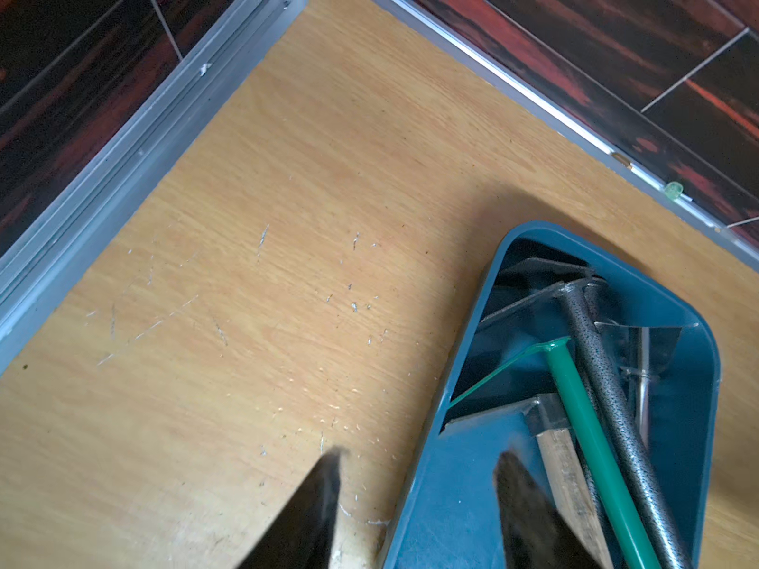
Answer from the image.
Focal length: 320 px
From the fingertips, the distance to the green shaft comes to twenty-six centimetres.
